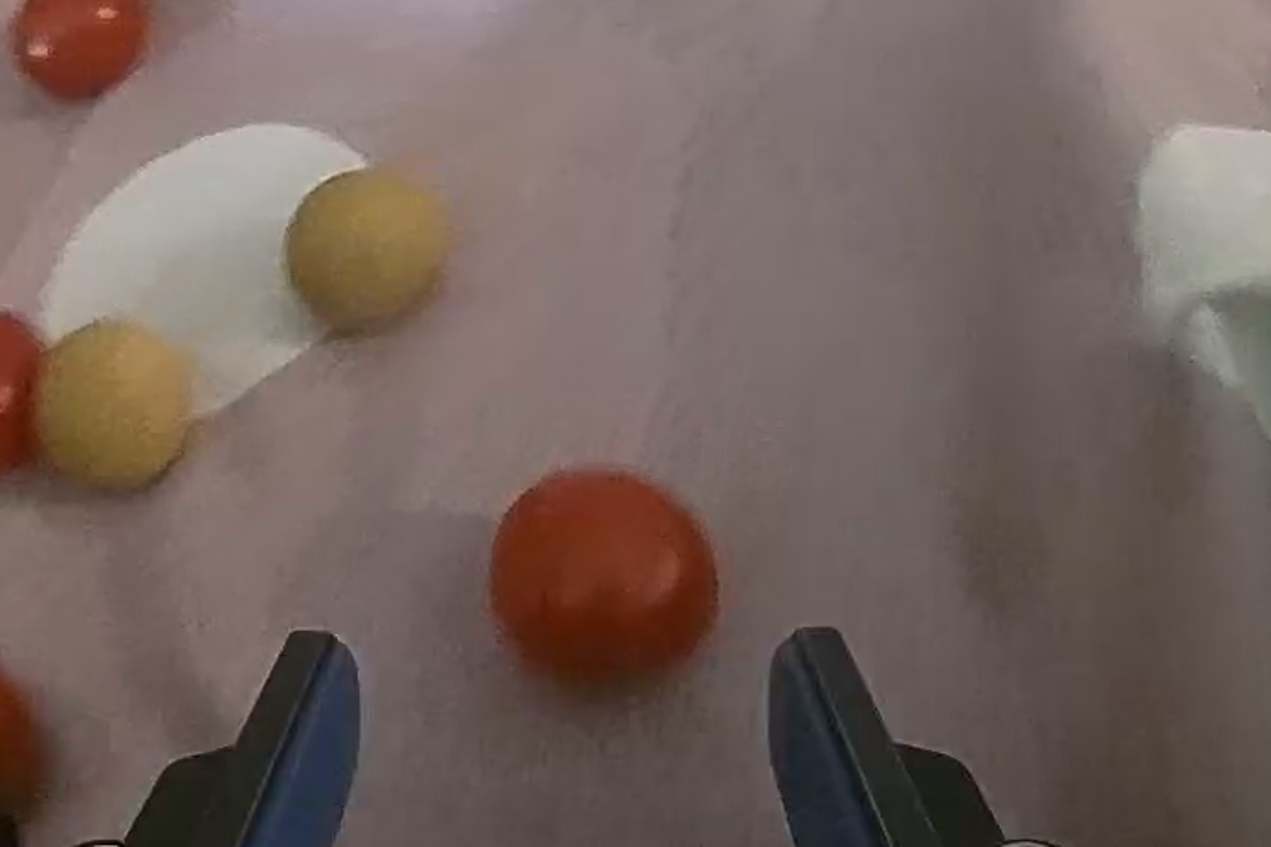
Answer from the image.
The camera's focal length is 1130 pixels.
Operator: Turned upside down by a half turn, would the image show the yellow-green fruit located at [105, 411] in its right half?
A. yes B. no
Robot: A.
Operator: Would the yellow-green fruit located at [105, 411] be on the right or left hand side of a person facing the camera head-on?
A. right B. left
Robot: A.
